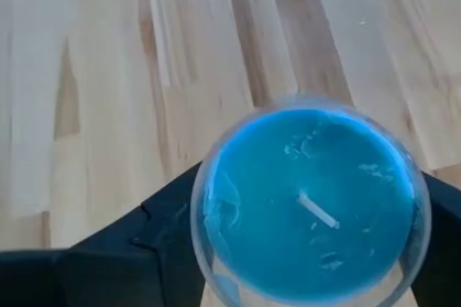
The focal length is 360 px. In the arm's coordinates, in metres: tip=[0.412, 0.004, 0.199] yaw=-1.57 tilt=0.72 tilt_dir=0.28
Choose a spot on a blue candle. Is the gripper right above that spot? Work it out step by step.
Blue candle: at (309, 193)
Where the gripper would land: (305, 172)
Error right in the image ≈ 0.006 m
Error up in the image ≈ -0.010 m
Image right, in the arm's axes = (cos(yaw), sin(yaw)) = (cos(-1.57), sin(-1.57)) = (0.001, -1.000)
Image up, in the arm's axes = (-sin(yaw), cos(yaw)) = (1.000, 0.001)
Move = error right × image right + error up × image up = 0.006 × (0.001, -1.000) + (-0.010) × (1.000, 0.001) = (-0.010, -0.006) m
Target = tip + move = (0.412, 0.004) + (-0.010, -0.006) = (0.402, -0.002) m
Length of the move = √((-0.010)² + (-0.006)²) = 0.012 m
Lined up (within 0.02 m)? 0.012 < 0.02, so yes
